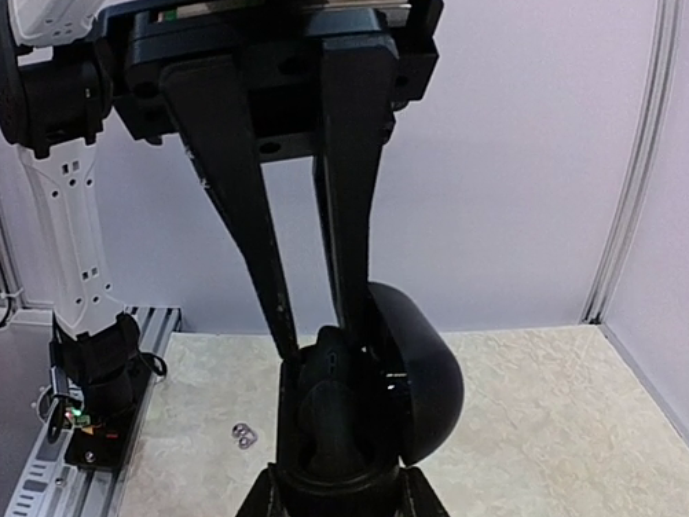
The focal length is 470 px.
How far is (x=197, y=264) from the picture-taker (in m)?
0.683

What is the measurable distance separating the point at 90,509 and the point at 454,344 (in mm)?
534

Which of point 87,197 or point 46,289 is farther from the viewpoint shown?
point 46,289

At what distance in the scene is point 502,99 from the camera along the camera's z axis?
598 mm

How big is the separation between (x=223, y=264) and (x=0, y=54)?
0.457 metres

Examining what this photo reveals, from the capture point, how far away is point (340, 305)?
0.115m

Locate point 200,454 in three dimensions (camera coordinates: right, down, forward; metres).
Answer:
(-0.159, 0.218, 0.474)

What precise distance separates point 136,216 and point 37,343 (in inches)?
9.86

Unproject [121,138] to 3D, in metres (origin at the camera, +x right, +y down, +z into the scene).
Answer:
(-0.305, -0.164, 0.579)

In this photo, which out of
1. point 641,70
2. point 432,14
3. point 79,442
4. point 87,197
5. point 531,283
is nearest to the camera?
point 432,14

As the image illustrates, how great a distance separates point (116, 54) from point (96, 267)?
34.7 centimetres

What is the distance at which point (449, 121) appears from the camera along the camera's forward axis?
0.609 meters

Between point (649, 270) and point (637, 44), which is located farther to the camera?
point (649, 270)

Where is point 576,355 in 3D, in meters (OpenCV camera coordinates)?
(0.365, 0.153, 0.666)

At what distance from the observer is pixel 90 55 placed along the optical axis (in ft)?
1.060

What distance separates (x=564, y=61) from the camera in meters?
0.575

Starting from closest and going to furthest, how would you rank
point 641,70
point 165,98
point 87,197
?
point 165,98 < point 87,197 < point 641,70

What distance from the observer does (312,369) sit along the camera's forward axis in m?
0.107

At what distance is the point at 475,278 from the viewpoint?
0.733 m

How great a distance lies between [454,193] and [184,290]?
0.435m

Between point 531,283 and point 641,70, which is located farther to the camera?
point 531,283

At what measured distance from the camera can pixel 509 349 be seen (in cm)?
67.6

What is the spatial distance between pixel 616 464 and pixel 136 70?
615 mm
